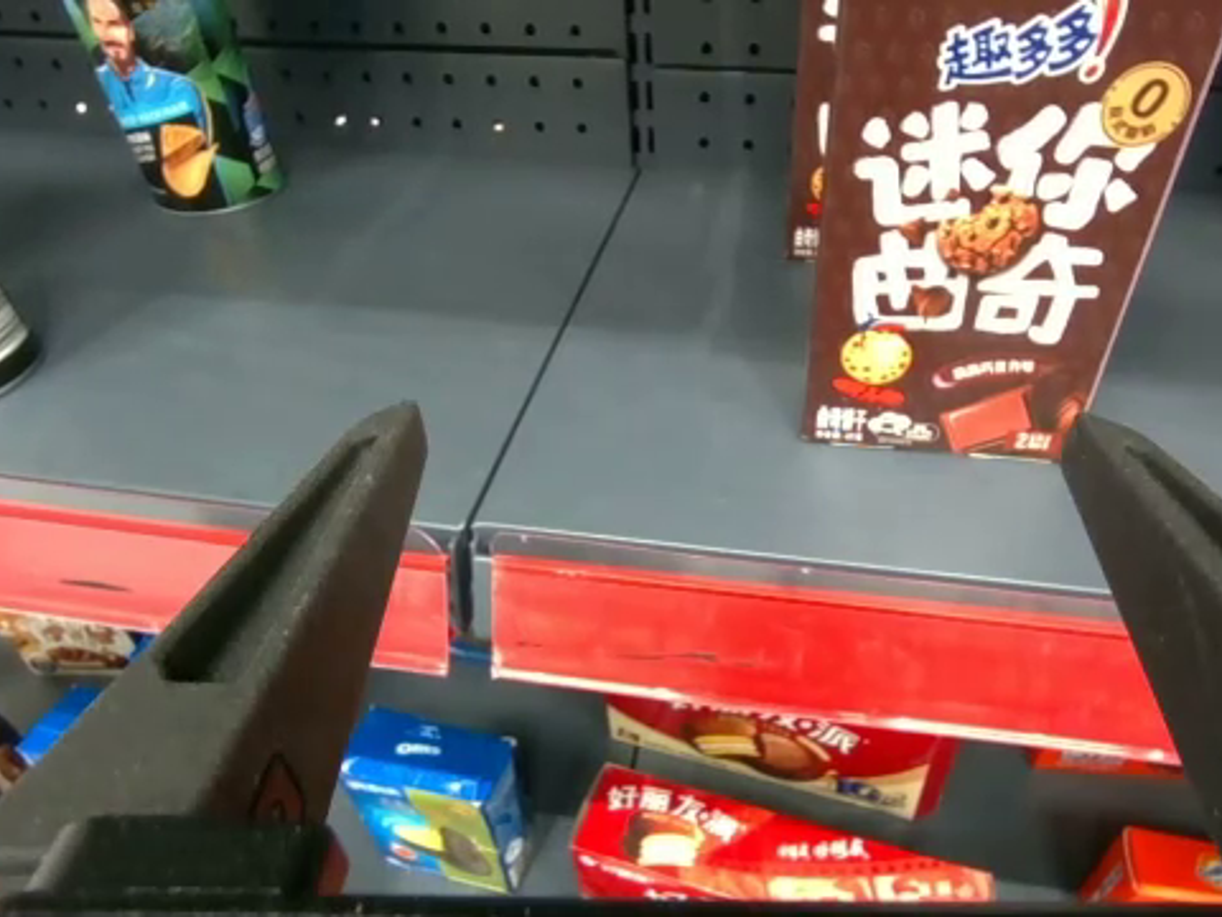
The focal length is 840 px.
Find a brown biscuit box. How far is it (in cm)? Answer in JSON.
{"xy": [1014, 105], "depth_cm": 20.9}
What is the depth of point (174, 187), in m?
0.417
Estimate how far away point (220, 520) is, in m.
0.275
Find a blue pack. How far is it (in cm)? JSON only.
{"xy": [426, 775], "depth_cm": 49.7}
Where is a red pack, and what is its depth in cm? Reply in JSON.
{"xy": [879, 767], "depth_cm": 57.5}
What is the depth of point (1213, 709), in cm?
8.7
